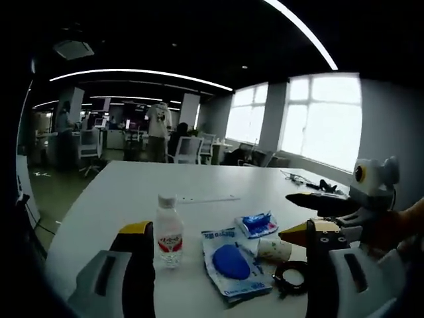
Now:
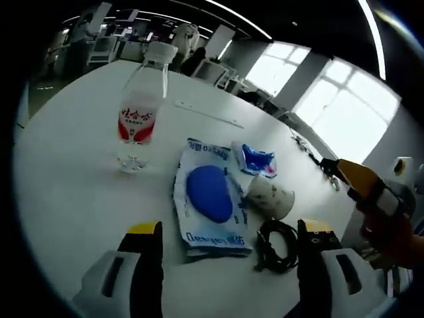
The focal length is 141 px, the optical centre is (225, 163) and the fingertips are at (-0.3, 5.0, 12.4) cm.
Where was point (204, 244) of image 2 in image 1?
[238, 293]
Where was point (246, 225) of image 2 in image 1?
[263, 274]
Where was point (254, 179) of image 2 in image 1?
[258, 243]
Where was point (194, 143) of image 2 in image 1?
[207, 234]
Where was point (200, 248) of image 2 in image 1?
[235, 296]
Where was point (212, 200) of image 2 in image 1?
[234, 267]
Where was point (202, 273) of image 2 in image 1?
[242, 310]
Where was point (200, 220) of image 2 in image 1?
[230, 281]
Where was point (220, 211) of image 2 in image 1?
[241, 272]
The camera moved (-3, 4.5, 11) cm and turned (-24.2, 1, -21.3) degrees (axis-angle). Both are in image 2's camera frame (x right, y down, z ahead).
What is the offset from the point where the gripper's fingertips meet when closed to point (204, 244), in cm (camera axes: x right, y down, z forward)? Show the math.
In image 1: (238, 293)
Lens distortion: too large to triangulate
Depth: about 13.6 cm
Right of the camera: about -2.3 cm
Down from the camera: about 9.0 cm
Offset = (right, down, depth) - fingertips = (-2.3, 9.0, 13.6) - (-0.3, 5.0, 12.4) = (-2.0, 4.0, 1.2) cm
Between the fingers? no
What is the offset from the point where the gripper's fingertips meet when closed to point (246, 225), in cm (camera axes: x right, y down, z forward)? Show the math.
In image 1: (263, 274)
Lens distortion: too large to triangulate
Depth: about 21.5 cm
Right of the camera: about 3.5 cm
Down from the camera: about 10.2 cm
Offset = (right, down, depth) - fingertips = (3.5, 10.2, 21.5) - (-0.3, 5.0, 12.4) = (3.8, 5.2, 9.1) cm
Between the fingers? no
